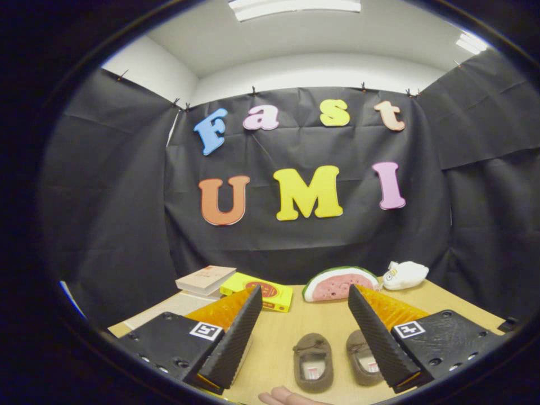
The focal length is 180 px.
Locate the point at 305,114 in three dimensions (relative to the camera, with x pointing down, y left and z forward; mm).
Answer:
(-655, -199, 1030)

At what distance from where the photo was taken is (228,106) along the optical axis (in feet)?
3.995

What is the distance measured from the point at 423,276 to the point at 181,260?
1297 mm

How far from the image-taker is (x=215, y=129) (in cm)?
119.4

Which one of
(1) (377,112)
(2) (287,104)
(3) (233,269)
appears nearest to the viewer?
(3) (233,269)

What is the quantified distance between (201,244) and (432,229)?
1.357 metres

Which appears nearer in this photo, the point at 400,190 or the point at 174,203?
the point at 400,190

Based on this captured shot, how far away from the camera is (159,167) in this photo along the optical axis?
44.06 inches

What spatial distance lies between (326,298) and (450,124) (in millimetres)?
1275

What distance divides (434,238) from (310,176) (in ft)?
2.764

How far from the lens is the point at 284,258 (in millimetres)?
909

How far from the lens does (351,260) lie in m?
0.827

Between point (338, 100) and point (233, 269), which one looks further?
point (338, 100)

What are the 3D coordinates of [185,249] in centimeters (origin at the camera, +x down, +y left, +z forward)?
(33.5, 56.3, 105.1)

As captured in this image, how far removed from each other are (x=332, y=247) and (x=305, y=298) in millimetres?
375

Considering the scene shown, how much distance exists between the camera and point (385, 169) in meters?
0.839

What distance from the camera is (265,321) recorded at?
0.466 meters

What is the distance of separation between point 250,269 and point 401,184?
100.1cm

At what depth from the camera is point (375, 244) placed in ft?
2.659

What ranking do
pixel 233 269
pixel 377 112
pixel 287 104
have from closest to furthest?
pixel 233 269, pixel 377 112, pixel 287 104

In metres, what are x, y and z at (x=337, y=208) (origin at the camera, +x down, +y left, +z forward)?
(0.035, -0.347, 0.891)

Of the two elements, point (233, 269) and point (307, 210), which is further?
point (307, 210)

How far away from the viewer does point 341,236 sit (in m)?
0.855
